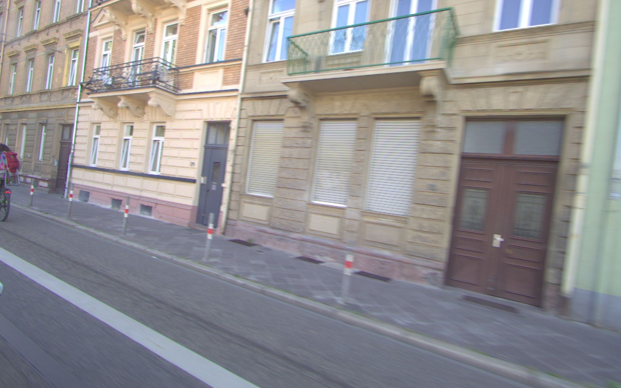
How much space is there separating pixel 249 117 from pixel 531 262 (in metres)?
7.66

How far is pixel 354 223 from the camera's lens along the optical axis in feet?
25.0

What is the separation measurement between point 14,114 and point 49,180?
6.37 m

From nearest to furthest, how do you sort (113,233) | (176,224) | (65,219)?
(113,233), (65,219), (176,224)

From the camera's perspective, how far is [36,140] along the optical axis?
57.5 ft

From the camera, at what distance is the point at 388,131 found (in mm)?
7644

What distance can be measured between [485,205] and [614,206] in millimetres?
1892

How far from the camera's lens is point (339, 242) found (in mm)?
7785

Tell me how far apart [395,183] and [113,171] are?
11.3m

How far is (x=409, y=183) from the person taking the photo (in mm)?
7265

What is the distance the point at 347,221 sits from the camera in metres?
7.71

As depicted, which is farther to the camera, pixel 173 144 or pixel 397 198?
pixel 173 144

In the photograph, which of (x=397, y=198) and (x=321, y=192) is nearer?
(x=397, y=198)

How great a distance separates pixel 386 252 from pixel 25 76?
74.7ft

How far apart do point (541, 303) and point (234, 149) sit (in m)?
8.08

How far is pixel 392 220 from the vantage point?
7.23 m

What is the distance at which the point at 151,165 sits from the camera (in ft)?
40.5

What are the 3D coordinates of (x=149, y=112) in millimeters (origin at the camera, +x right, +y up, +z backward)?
(-5898, 2864, -12109)

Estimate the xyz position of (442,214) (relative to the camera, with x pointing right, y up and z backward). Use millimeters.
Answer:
(2670, -392, -6612)

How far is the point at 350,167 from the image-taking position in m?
8.06

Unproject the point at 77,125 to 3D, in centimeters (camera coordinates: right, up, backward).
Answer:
(-1062, 301, -1501)

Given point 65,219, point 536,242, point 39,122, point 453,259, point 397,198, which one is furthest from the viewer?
point 39,122
